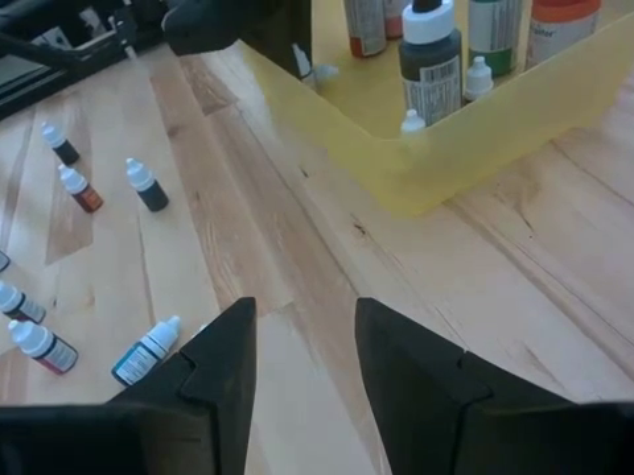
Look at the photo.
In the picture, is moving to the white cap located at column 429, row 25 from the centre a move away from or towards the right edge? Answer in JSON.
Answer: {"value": "towards"}
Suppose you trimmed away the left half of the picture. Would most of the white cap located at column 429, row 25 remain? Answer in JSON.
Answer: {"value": "yes"}
